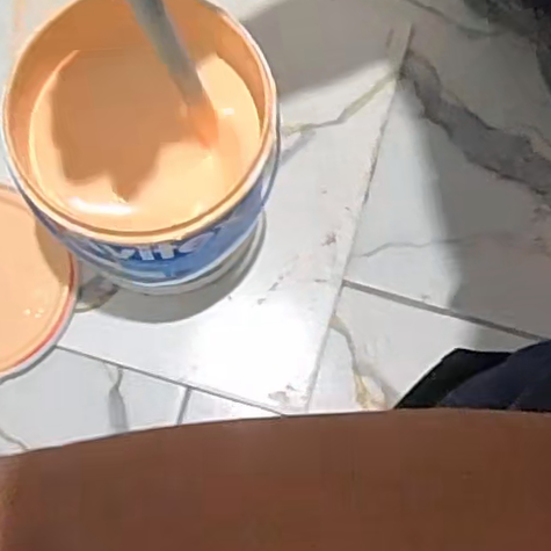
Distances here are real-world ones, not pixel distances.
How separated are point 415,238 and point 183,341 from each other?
0.236 meters

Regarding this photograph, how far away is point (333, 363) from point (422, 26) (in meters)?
0.341

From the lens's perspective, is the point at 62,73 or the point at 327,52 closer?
the point at 62,73

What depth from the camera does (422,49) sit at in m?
0.719

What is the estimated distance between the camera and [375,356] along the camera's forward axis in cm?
65.5

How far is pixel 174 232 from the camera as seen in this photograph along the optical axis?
0.473 m

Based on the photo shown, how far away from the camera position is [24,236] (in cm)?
64.3

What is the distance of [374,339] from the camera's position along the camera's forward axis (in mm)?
658

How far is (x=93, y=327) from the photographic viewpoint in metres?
0.637

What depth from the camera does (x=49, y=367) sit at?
0.630 metres

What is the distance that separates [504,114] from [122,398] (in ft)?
1.500

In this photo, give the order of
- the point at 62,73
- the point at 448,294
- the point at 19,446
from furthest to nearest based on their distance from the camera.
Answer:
1. the point at 448,294
2. the point at 19,446
3. the point at 62,73

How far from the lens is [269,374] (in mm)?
638

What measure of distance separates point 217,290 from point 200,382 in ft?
0.270

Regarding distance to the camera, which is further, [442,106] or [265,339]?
[442,106]

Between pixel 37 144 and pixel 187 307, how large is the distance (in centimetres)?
19.2

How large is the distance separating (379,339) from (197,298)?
167 millimetres

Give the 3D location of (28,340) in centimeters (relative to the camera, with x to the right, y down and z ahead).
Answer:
(-21.7, 5.7, 63.1)

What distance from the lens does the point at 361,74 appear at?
710 mm

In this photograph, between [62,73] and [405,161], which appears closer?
[62,73]

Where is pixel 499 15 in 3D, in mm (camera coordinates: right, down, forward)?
(213, -247, 713)

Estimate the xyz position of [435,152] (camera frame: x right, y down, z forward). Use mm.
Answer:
(154, -118, 713)

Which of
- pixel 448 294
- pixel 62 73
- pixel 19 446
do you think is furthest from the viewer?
pixel 448 294
